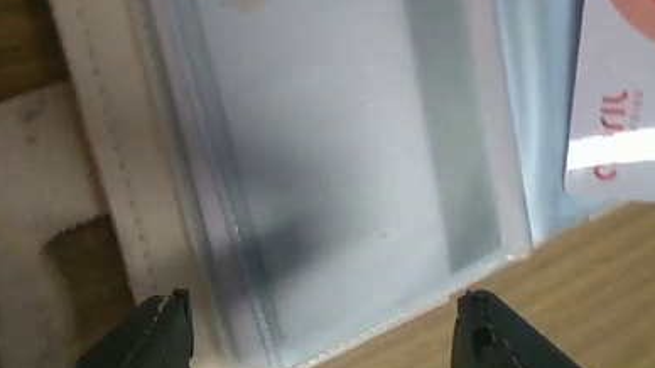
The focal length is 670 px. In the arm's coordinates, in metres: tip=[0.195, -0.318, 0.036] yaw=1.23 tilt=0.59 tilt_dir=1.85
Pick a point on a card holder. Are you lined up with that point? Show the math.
Card holder: pixel (321, 83)
Where the gripper would land: (262, 287)
Gap right in the image ≈ 0.012 m
Gap up in the image ≈ 0.034 m
Image right, in the arm's axes = (cos(yaw), sin(yaw)) = (cos(1.23), sin(1.23)) = (0.334, 0.942)
Image up, in the arm's axes = (-sin(yaw), cos(yaw)) = (-0.942, 0.334)
Move = gap right × image right + gap up × image up = 0.012 × (0.334, 0.942) + 0.034 × (-0.942, 0.334) = (-0.028, 0.023) m
Target = tip + move = (0.195, -0.318) + (-0.028, 0.023) = (0.167, -0.295) m
Length of the move = √((-0.028)² + 0.023²) = 0.036 m
Lined up (within 0.02 m)? 0.036 ≥ 0.02, so no
